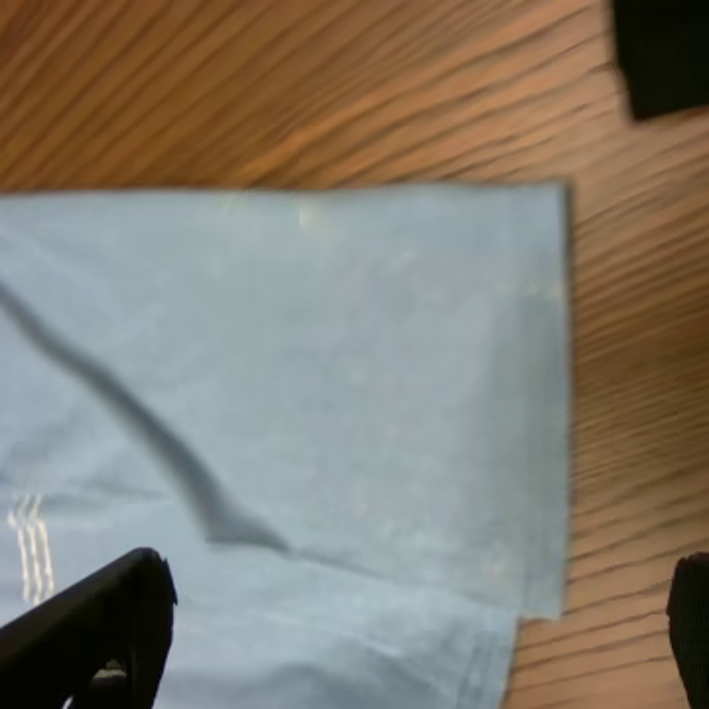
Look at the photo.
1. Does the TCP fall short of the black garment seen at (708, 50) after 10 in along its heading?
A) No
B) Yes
A) No
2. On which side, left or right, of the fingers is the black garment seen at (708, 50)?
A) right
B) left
A) right
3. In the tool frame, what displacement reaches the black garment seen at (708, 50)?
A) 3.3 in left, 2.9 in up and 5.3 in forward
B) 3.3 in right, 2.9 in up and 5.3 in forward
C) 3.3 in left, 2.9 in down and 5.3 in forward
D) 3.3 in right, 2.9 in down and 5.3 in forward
B) 3.3 in right, 2.9 in up and 5.3 in forward
